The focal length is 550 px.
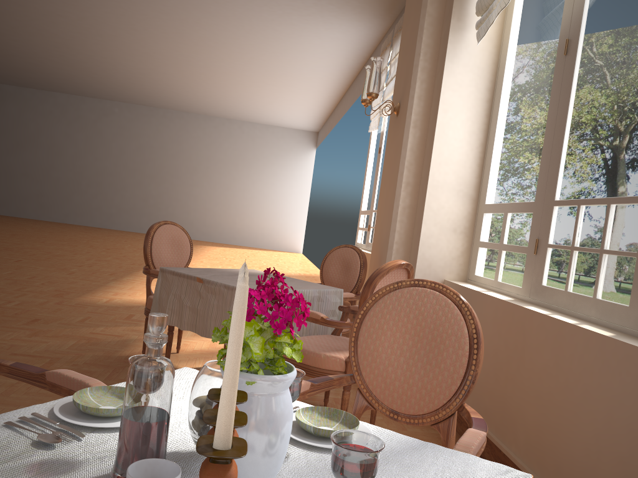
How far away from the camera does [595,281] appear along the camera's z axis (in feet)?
7.41

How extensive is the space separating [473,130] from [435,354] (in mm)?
2410

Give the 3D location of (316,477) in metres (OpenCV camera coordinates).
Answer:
(0.00, 0.34, 0.82)

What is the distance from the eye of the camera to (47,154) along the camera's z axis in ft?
56.4

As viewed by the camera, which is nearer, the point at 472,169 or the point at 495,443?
the point at 495,443

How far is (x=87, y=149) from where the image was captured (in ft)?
56.7

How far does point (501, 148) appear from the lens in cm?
337

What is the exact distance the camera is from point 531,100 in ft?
10.1

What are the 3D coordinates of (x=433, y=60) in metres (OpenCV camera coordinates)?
(0.77, -1.25, 3.71)

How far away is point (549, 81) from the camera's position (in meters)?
2.89

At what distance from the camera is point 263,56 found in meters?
10.3

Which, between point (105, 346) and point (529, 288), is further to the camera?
point (105, 346)

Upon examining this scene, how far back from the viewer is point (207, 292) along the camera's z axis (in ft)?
9.70

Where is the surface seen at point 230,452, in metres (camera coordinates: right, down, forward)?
(-0.07, 0.17, 0.46)

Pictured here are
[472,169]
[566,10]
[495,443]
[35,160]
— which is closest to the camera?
[495,443]

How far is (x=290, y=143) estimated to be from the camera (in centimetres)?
1794

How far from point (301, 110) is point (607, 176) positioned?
13.1 meters

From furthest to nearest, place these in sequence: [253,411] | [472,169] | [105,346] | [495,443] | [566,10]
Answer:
[105,346], [472,169], [566,10], [495,443], [253,411]

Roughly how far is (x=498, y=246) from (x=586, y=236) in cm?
84

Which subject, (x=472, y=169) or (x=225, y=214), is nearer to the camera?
(x=472, y=169)

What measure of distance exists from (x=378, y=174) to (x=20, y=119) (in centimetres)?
1449

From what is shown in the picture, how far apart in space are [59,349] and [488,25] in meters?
3.39

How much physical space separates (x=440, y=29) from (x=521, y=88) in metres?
0.81
